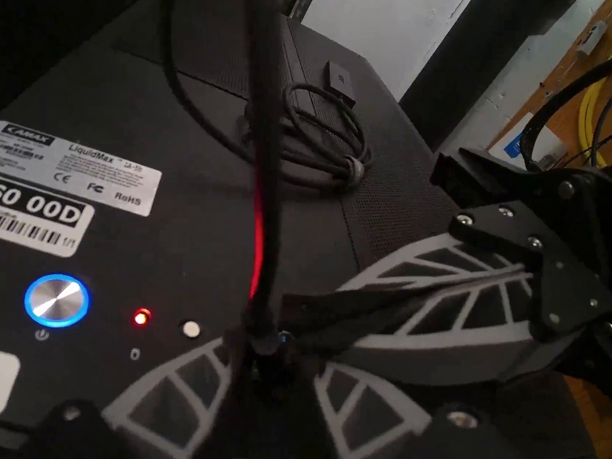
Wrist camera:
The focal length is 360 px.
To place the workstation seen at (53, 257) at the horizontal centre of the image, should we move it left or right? Right.
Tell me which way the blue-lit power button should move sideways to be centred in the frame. Right.
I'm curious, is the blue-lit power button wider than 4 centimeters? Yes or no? No.
